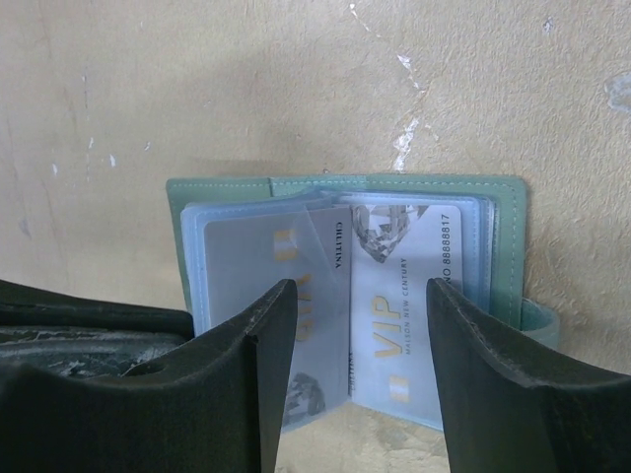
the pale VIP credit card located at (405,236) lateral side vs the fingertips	Right.
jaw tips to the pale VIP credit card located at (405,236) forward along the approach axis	1.7 centimeters.
